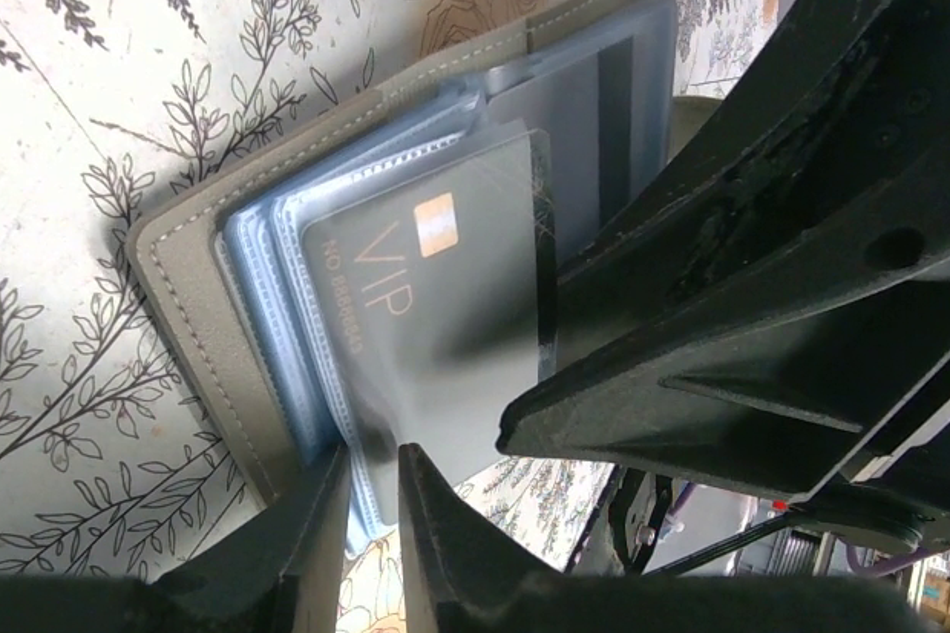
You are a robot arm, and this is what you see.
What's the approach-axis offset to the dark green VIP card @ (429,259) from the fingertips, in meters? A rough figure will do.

0.02

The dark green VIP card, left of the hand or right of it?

right

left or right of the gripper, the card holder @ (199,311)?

left

